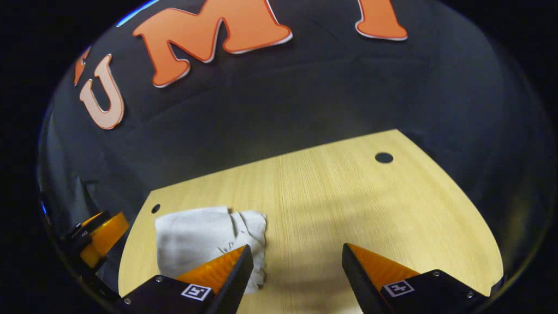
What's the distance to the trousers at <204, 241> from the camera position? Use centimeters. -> approximately 32 centimeters
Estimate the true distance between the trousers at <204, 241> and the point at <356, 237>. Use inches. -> approximately 13 inches
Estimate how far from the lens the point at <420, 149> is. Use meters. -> approximately 0.39 meters
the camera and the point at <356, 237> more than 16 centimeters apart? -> yes
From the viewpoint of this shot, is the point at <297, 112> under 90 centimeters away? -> yes
